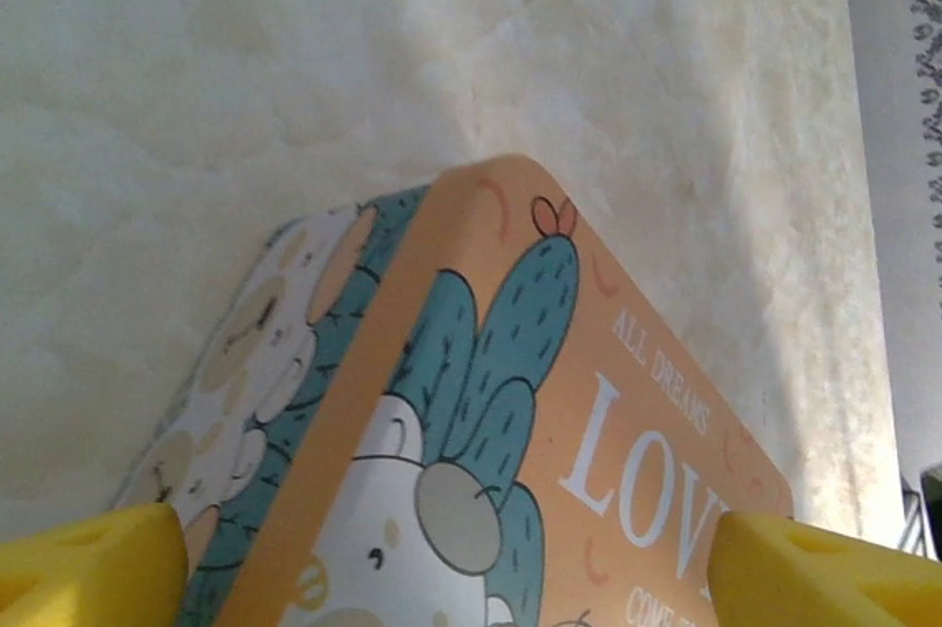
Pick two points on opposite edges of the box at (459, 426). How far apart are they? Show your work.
True size ≈ 14.7 cm
Endpoints: (161, 426), (742, 426)
Size in the image = 742 − 161 = 581 px
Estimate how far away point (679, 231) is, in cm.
32.1
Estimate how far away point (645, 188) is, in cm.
29.9
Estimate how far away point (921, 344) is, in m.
0.648
